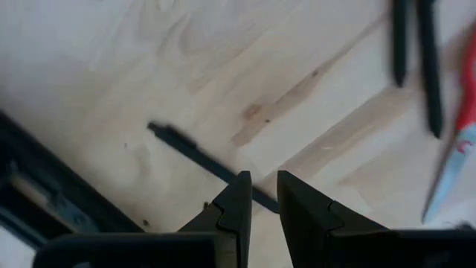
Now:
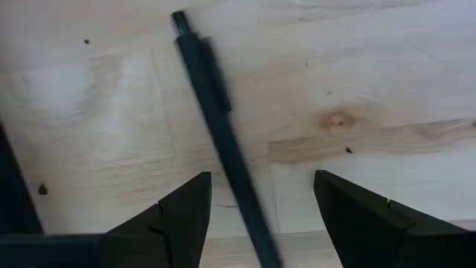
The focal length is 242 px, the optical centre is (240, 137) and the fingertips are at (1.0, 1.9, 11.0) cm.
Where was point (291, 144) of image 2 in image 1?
[241, 133]
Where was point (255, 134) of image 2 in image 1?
[220, 141]
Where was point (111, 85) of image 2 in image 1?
[146, 157]
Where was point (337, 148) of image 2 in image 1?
[262, 123]
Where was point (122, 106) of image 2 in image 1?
[156, 164]
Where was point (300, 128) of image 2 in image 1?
[239, 124]
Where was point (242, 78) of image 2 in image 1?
[197, 123]
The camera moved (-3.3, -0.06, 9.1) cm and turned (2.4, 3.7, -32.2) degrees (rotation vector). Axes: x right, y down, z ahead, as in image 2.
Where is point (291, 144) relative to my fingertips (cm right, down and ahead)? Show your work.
Match in image 1: (241, 133)
Lens distortion: small
Without the rotation = (241, 133) rotated by (-2.4, -3.7, 32.2) degrees = (225, 139)
Disparity in x = 225 - 291 = -66 px
Pixels from centre = 225 - 240 = -15 px
Depth = (focal length * move right - pixels from centre * move ahead) / disparity = (242 * (-3.3) - (-15) * 9.1) / (-66) = (-798.6 - (-136.5)) / (-66) = -662.1 / (-66) = 10.0 cm
Right of the camera = (x - centre x) * depth / focal length = (291 - 240) * 10.0 / 242 = 2.1 cm
Down from the camera = (y - centre y) * depth / focal length = (144 - 137) * 10.0 / 242 = 0.3 cm
From the fingertips = (right, down, depth) - fingertips = (2.1, 0.3, 10.0) - (1.0, 1.9, 11.0) = (1.1, -1.6, -1.0) cm
Is that point where the fingertips would close? no
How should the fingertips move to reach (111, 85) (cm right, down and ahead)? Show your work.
Match in image 1: (146, 157)
Lens distortion: small
Without the rotation = (146, 157) rotated by (-2.4, -3.7, 32.2) degrees = (129, 108)
Disparity in y = 108 - 85 = 23 px
Pixels from centre = 108 - 137 = -29 px
Depth = (focal length * move down - pixels from centre * move ahead) / disparity = (242 * (-0.06) - (-29) * 9.1) / 23 = (-14.52 - (-263.9)) / 23 = 249.38 / 23 = 10.8 cm
Right of the camera = (x - centre x) * depth / focal length = (111 - 240) * 10.8 / 242 = -5.8 cm
Down from the camera = (y - centre y) * depth / focal length = (85 - 137) * 10.8 / 242 = -2.3 cm
From the fingertips = (right, down, depth) - fingertips = (-5.8, -2.3, 10.8) - (1.0, 1.9, 11.0) = (-6.8, -4.2, -0.2) cm
Is that point where the fingertips would close? no
